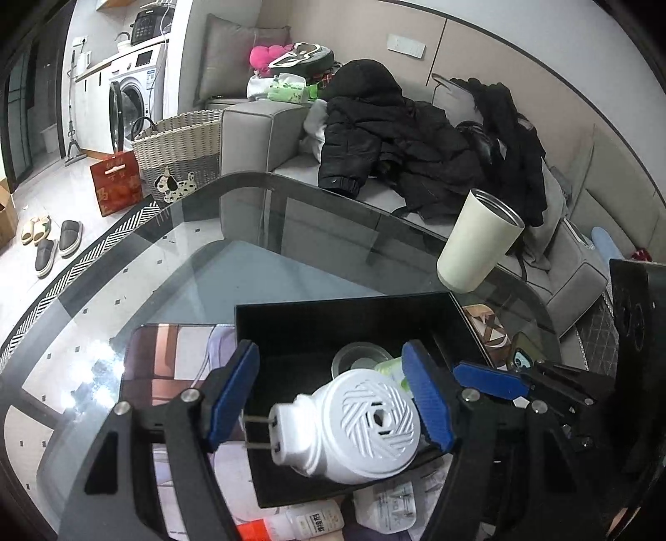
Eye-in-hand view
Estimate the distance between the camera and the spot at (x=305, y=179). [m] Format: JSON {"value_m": 0.669}
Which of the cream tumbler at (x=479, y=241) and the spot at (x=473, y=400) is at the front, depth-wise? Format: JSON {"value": "spot at (x=473, y=400)"}
